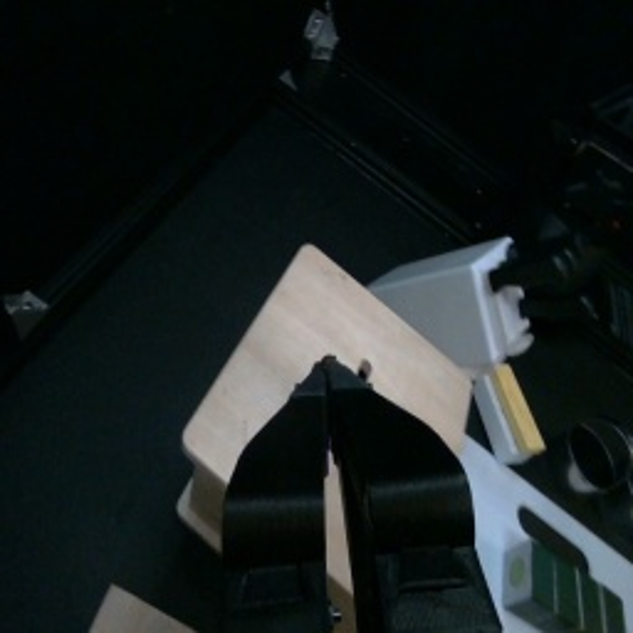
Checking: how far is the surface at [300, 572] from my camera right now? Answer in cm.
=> 6.9
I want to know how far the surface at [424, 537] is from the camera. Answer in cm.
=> 7.1
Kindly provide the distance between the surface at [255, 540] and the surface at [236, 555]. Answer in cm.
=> 0.4
